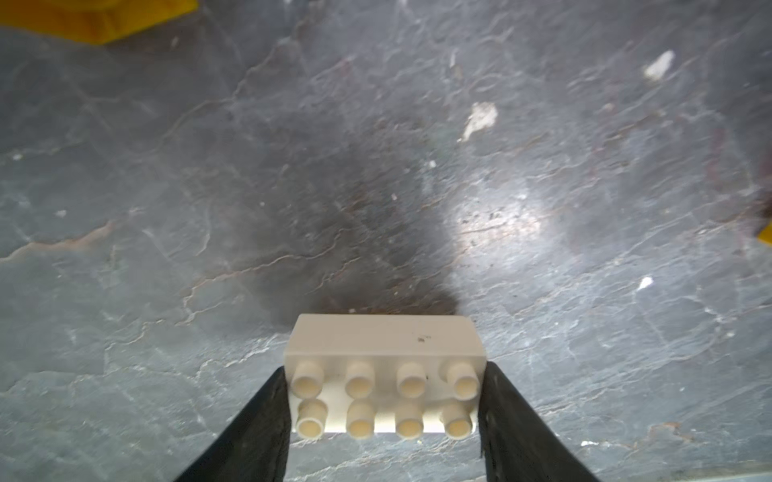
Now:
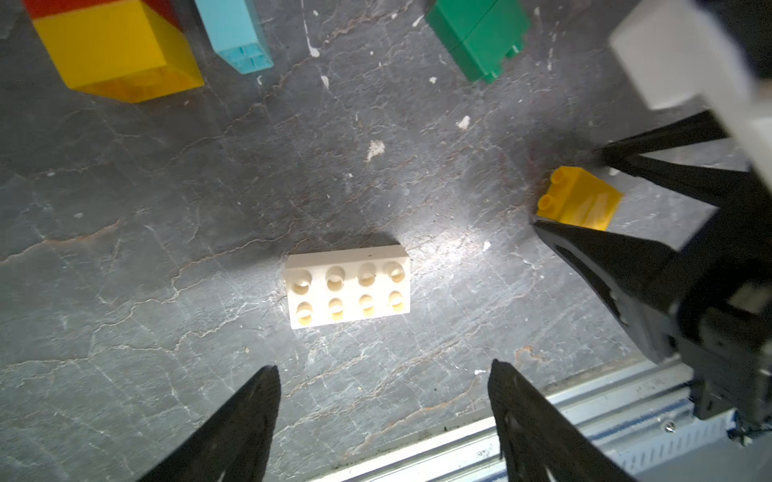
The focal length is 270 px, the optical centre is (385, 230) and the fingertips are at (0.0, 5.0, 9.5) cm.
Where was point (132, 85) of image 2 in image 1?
[76, 10]
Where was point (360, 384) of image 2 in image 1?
[421, 438]
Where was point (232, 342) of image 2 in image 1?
[262, 376]
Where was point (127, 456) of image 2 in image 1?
[160, 469]
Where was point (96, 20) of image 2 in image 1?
out of view
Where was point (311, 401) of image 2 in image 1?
[358, 447]
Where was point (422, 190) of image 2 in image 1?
[552, 191]
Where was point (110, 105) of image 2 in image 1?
[69, 51]
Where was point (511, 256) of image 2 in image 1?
[685, 300]
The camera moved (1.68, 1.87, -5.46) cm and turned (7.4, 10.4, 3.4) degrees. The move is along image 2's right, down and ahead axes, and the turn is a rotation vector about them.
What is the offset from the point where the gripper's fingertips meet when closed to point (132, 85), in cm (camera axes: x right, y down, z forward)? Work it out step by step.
Same point in image 1: (76, 10)
Lens distortion: small
With the camera's turn undone = (76, 10) rotated by (-7.4, -10.4, -3.4) degrees = (-39, 37)
Disparity in x = -39 - 132 = -171 px
Pixels from centre = -39 - 385 = -424 px
Depth = (focal length * move right - pixels from centre * move ahead) / disparity = (270 * 1.68 - (-424) * (-5.46)) / (-171) = (453.6 - 2315.04) / (-171) = -1861.44 / (-171) = 10.9 cm
Right of the camera ~ -10.2 cm
Down from the camera ~ -5.5 cm
From the fingertips = (right, down, depth) - fingertips = (-10.2, -5.5, 10.9) - (0.0, 5.0, 9.5) = (-10.2, -10.5, 1.4) cm
If I closed now, would that point be between the fingertips? no
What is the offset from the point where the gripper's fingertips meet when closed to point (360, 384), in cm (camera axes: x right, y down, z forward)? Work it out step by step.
Same point in image 1: (421, 438)
Lens distortion: small
With the camera's turn undone = (421, 438) rotated by (-7.4, -10.4, -3.4) degrees = (388, 495)
Disparity in y = 495 - 384 = 111 px
Pixels from centre = 495 - 230 = 265 px
Depth = (focal length * move down - pixels from centre * move ahead) / disparity = (270 * 1.87 - 265 * (-5.46)) / 111 = (504.9 - (-1446.9)) / 111 = 1951.8 / 111 = 17.6 cm
Right of the camera ~ -1.6 cm
Down from the camera ~ 9.4 cm
From the fingertips = (right, down, depth) - fingertips = (-1.6, 9.4, 17.6) - (0.0, 5.0, 9.5) = (-1.6, 4.4, 8.1) cm
If I closed now, would that point be between the fingertips? no
